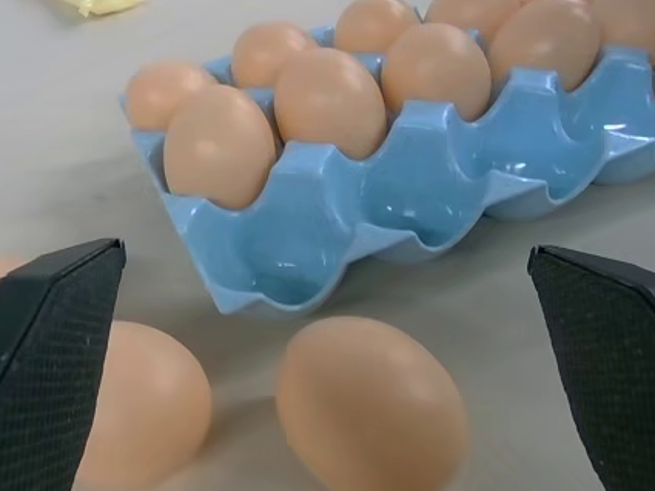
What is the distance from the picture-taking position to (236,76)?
23.1 cm

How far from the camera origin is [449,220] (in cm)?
19.1

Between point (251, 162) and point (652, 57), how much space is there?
0.153 metres

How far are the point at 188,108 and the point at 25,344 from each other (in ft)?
0.491

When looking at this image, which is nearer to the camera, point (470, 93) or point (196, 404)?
point (196, 404)

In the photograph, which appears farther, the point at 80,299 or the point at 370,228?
the point at 370,228

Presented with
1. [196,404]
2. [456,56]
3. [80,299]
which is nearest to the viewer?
[80,299]

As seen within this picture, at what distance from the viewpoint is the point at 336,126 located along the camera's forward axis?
200 mm

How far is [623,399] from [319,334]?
0.079 metres

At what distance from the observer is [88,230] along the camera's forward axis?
22.6cm

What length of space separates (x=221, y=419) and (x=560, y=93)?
157 millimetres

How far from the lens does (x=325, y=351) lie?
14.2 cm

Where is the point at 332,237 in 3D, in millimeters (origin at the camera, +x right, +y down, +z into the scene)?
(1, -2, 184)

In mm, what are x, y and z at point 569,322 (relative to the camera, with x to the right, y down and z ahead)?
(36, 12, 94)

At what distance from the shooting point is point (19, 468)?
63mm

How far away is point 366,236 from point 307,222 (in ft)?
0.086

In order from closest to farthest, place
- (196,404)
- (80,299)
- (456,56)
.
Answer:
(80,299) → (196,404) → (456,56)

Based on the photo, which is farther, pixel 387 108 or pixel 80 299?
pixel 387 108

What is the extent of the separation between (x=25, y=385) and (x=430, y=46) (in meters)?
0.183

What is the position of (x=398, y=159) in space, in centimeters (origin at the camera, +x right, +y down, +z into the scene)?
(2.2, -2.8, 19.5)

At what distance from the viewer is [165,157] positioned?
20.2 centimetres

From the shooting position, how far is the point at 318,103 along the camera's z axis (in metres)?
0.201

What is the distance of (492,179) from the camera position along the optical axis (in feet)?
0.620
